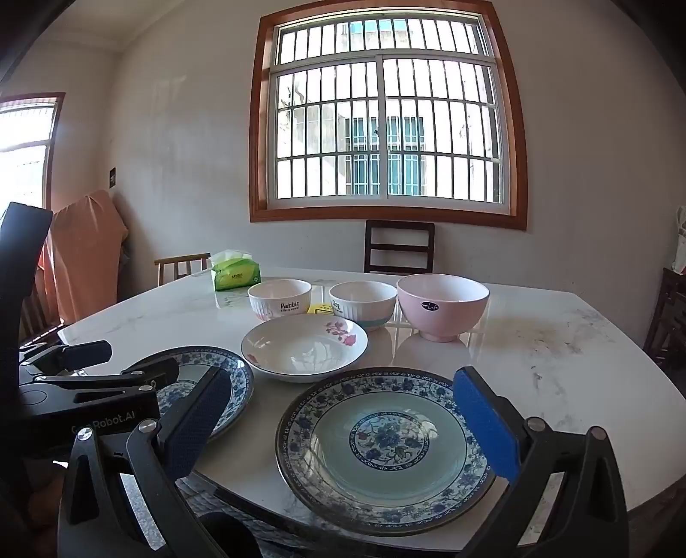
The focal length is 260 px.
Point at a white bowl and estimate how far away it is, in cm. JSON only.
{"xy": [368, 303], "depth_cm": 37.1}
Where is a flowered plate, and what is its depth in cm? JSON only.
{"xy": [377, 450], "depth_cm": 19.2}
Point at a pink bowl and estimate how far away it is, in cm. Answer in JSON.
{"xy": [444, 307], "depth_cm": 31.3}
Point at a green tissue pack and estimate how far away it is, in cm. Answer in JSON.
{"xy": [234, 270], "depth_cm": 63.7}
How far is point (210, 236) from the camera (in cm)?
152.0
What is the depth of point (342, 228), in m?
1.298
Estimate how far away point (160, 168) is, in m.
1.478
